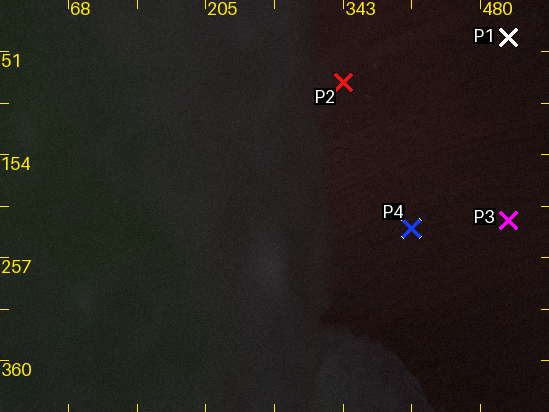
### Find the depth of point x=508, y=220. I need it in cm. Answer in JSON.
{"value_cm": 16}

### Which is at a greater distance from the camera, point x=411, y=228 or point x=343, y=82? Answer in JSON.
{"value": "point x=343, y=82"}

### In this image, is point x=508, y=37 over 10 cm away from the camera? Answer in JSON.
{"value": true}

